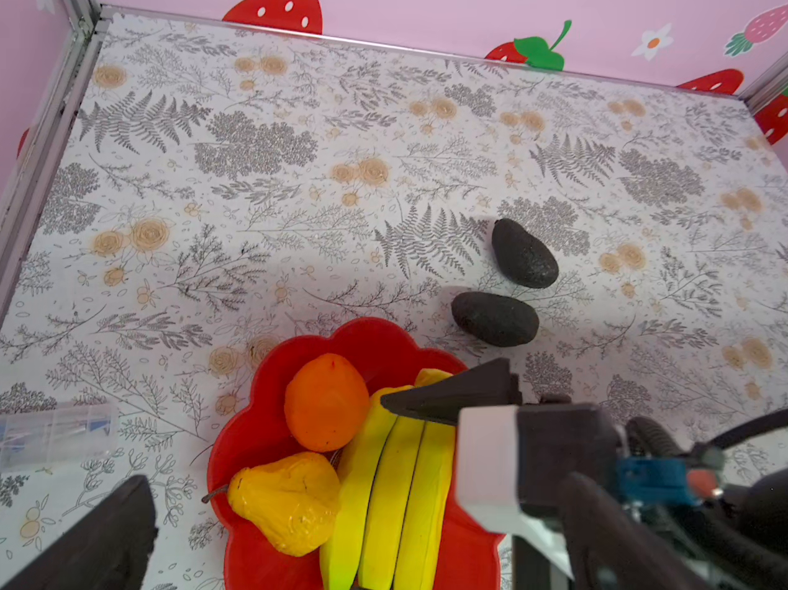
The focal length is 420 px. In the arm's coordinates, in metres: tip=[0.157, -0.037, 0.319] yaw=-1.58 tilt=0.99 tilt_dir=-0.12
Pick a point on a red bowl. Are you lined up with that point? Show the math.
Red bowl: pixel (272, 581)
Where the gripper would land if lowered straight down: (303, 504)
Gap right in the picture ≈ -0.020 m
Gap up in the picture ≈ -0.045 m
Picture right, in the arm's axes = (cos(yaw), sin(yaw)) = (cos(-1.58), sin(-1.58)) = (-0.009, -1.000)
Picture up, in the arm's axes = (-sin(yaw), cos(yaw)) = (1.000, -0.009)
Move = gap right · picture right + gap up · picture up = -0.020 · (-0.009, -1.000) + (-0.045) · (1.000, -0.009) = (-0.045, 0.020) m
Goal = tip + move = (0.157, -0.037) + (-0.045, 0.020) = (0.112, -0.017) m
Distance to move = √((-0.045)² + 0.020²) = 0.049 m
Lined up (within 0.02 m)? 0.049 ≥ 0.02, so no
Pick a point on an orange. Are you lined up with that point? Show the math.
Orange: pixel (325, 406)
Where the gripper would land if lowered straight down: (303, 504)
Gap right in the picture ≈ 0.012 m
Gap up in the picture ≈ 0.065 m
Picture right, in the arm's axes = (cos(yaw), sin(yaw)) = (cos(-1.58), sin(-1.58)) = (-0.009, -1.000)
Picture up, in the arm's axes = (-sin(yaw), cos(yaw)) = (1.000, -0.009)
Move = gap right · picture right + gap up · picture up = 0.012 · (-0.009, -1.000) + 0.065 · (1.000, -0.009) = (0.065, -0.013) m
Goal = tip + move = (0.157, -0.037) + (0.065, -0.013) = (0.222, -0.050) m
Distance to move = √(0.065² + (-0.013)²) = 0.066 m
Lined up (within 0.02 m)? 0.066 ≥ 0.02, so no
